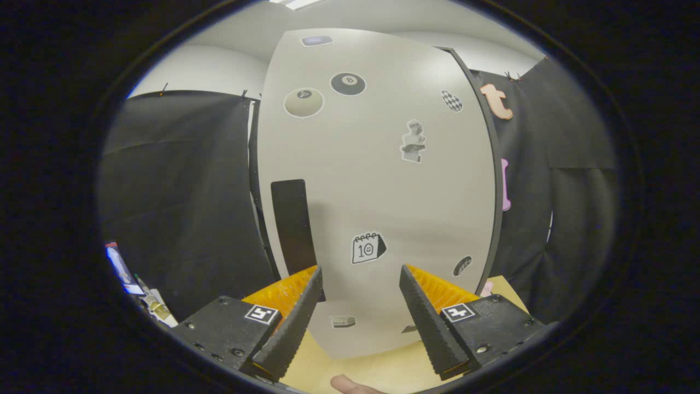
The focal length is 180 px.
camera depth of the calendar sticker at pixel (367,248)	21 cm.
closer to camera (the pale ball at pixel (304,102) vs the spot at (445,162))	The pale ball at pixel (304,102).
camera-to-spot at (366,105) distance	19 cm.
